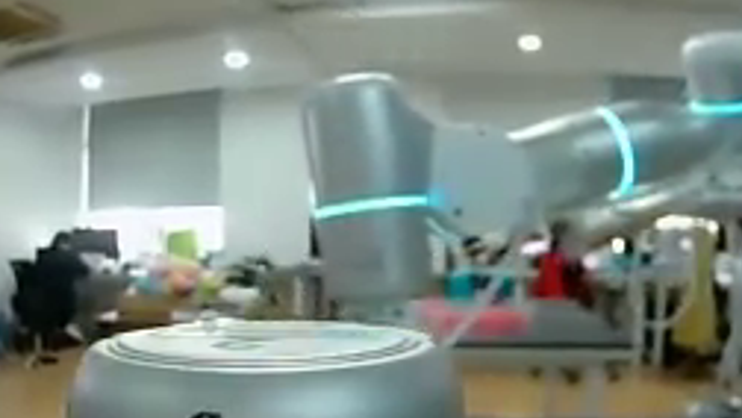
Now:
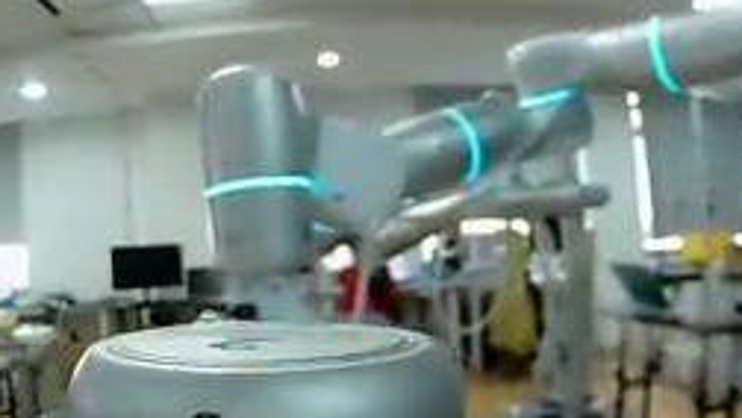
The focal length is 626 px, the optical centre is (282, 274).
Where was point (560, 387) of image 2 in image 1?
[739, 391]
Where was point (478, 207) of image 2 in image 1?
[678, 204]
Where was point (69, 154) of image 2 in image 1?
[270, 122]
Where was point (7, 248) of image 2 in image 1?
[203, 210]
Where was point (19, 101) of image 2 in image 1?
[221, 69]
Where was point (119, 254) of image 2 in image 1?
[317, 224]
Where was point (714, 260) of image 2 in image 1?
out of view
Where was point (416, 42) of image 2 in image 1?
[615, 31]
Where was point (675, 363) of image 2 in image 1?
out of view
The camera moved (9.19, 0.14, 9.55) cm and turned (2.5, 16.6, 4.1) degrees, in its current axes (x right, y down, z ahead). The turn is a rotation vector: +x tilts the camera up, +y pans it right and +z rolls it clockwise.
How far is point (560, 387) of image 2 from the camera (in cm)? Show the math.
Match in image 1: (739, 391)
Lens distortion: too large to triangulate
Estimated depth ≈ 225.6 cm
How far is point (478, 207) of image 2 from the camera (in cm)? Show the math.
Match in image 1: (678, 204)
Lens distortion: too large to triangulate
Estimated depth ≈ 171.7 cm
